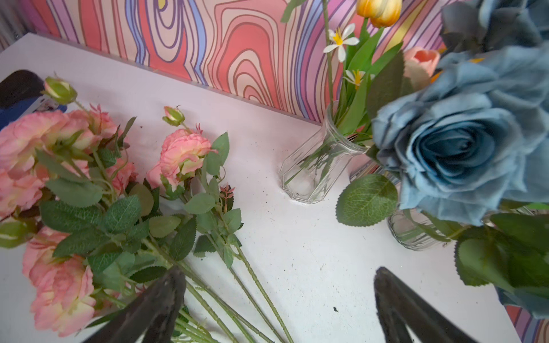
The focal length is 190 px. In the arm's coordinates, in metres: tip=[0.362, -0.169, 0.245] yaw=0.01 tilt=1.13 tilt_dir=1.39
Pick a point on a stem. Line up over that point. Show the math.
Stem: at (244, 260)
Spot straight below the gripper: (213, 301)
Offset right in the image ≈ 0.037 m
Offset up in the image ≈ 0.051 m
Image right, in the arm's axes = (cos(yaw), sin(yaw)) = (cos(0.01), sin(0.01)) = (1.000, 0.010)
Image up, in the arm's axes = (-sin(yaw), cos(yaw)) = (-0.010, 1.000)
Move = offset right × image right + offset up × image up = 0.037 × (1.000, 0.010) + 0.051 × (-0.010, 1.000) = (0.036, 0.051) m
Target = tip + move = (0.362, -0.169) + (0.036, 0.051) = (0.398, -0.118) m
Length of the move = √(0.036² + 0.051²) = 0.062 m
Lined up before the move (within 0.02 m)? 0.062 ≥ 0.02, so no
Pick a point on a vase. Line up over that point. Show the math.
Vase: at (313, 167)
Spot straight below the gripper: (213, 301)
Offset right in the image ≈ 0.124 m
Offset up in the image ≈ 0.182 m
Image right, in the arm's axes = (cos(yaw), sin(yaw)) = (cos(0.01), sin(0.01)) = (1.000, 0.010)
Image up, in the arm's axes = (-sin(yaw), cos(yaw)) = (-0.010, 1.000)
Move = offset right × image right + offset up × image up = 0.124 × (1.000, 0.010) + 0.182 × (-0.010, 1.000) = (0.122, 0.183) m
Target = tip + move = (0.362, -0.169) + (0.122, 0.183) = (0.484, 0.014) m
Length of the move = √(0.122² + 0.183²) = 0.220 m
Lined up before the move (within 0.02 m)? 0.220 ≥ 0.02, so no
